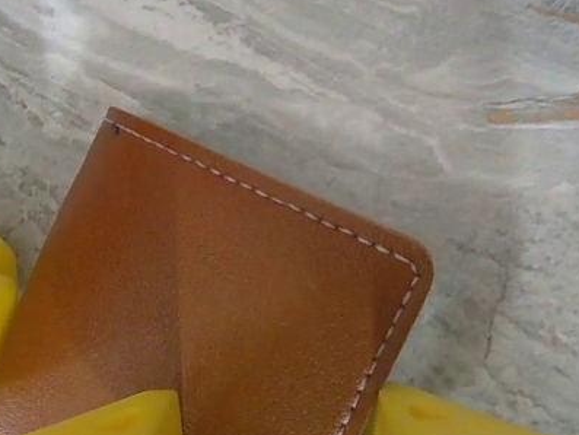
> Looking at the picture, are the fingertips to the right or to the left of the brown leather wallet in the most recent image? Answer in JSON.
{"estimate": "right"}
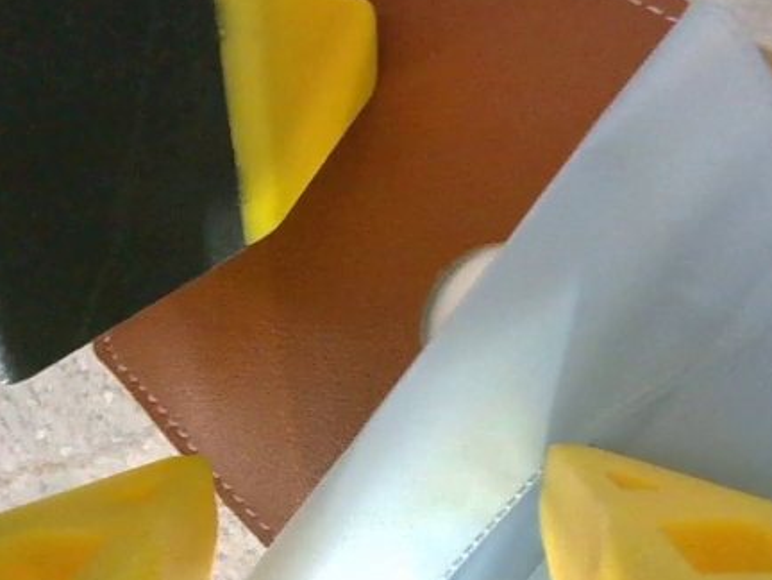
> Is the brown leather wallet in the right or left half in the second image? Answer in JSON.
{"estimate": "right"}
